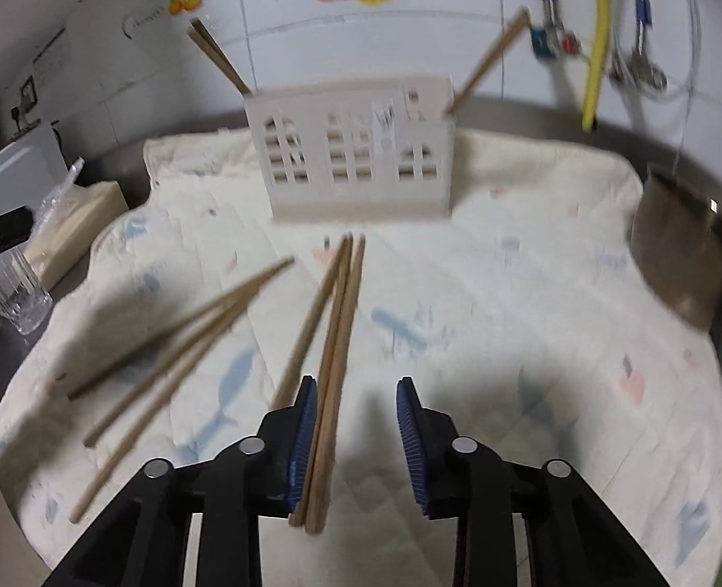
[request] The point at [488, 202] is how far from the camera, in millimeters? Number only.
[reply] 341
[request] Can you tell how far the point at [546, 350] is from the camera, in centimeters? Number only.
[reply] 19
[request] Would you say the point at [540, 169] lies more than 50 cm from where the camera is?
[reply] no
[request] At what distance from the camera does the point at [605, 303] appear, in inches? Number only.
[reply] 8
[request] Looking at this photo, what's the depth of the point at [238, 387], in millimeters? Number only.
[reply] 191
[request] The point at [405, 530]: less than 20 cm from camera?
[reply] yes
